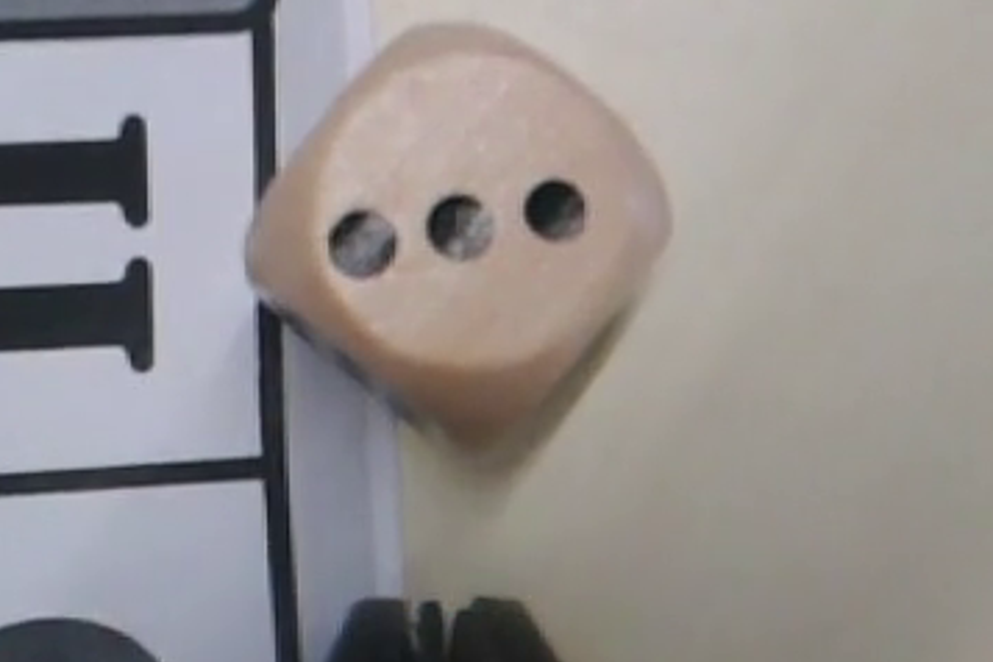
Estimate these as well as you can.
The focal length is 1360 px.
A gripper closing on the die seen at [460, 232] needs an opening of about 28 millimetres.
Relative to the camera, the die seen at [460, 232] sits at a depth of 109 millimetres.
